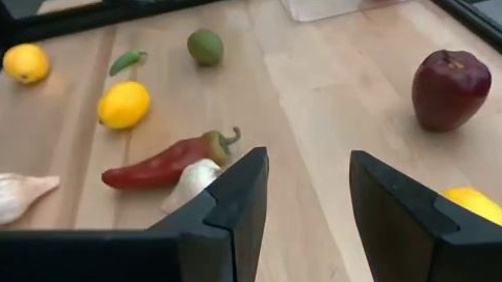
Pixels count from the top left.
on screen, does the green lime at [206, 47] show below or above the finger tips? Above.
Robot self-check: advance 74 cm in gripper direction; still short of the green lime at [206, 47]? No.
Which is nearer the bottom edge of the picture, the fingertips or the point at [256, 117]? The fingertips.
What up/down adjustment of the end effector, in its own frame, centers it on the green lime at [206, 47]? Down 3.7 cm.
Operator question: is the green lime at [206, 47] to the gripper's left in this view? Yes.
